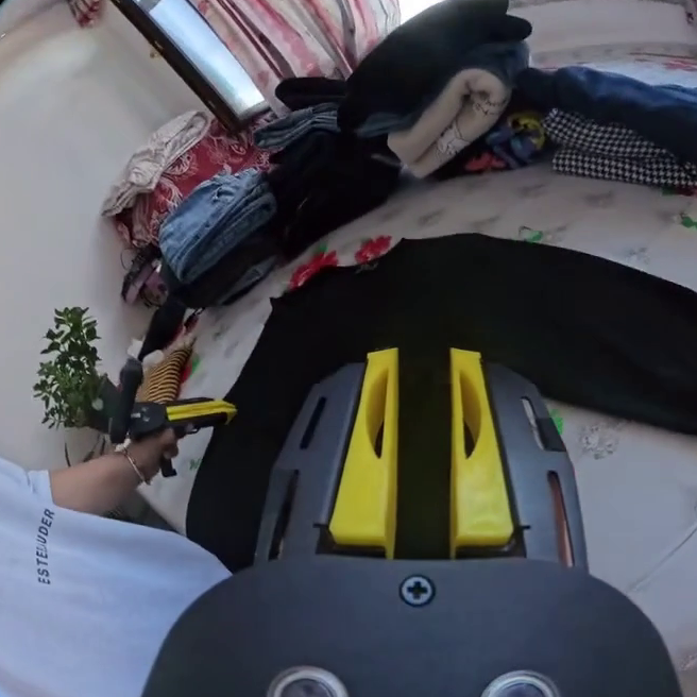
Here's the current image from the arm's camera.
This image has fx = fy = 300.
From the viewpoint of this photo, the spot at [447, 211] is 58 cm away.
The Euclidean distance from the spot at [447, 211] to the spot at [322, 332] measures 37 cm.
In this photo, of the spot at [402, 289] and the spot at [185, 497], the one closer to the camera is the spot at [402, 289].
